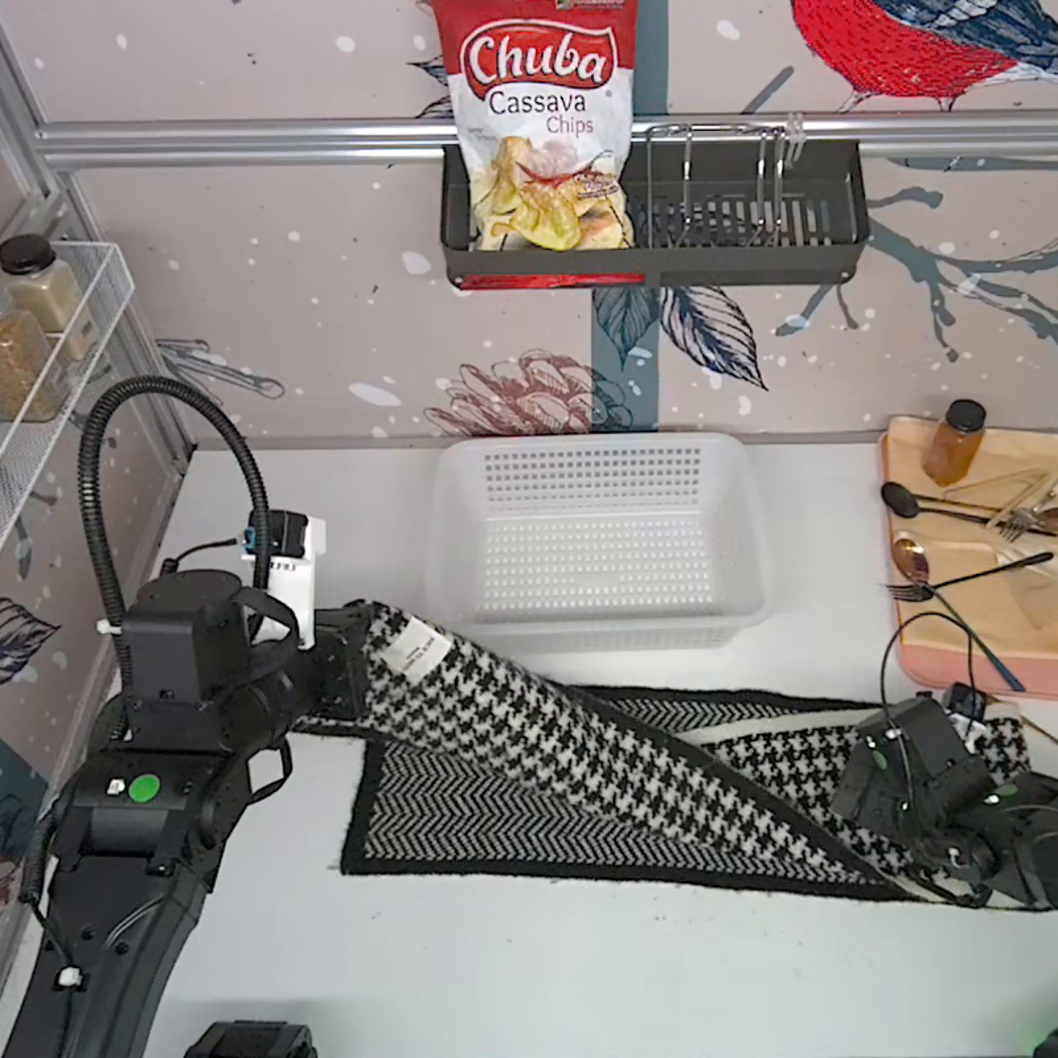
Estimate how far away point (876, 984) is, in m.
0.83
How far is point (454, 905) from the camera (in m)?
0.88
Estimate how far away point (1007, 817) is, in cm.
63.7
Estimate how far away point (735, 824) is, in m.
0.88
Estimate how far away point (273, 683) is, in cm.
61.2
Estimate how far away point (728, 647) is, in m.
1.05
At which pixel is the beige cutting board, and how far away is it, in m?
(1025, 550), 1.113 m
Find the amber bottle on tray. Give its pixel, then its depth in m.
(951, 450), 1.146 m
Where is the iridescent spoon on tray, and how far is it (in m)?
(1053, 515), 1.133 m
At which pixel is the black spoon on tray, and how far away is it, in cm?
(897, 499), 115.0 cm
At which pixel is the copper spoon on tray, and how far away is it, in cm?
(907, 556), 108.1 cm
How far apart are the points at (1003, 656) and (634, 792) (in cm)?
43.9
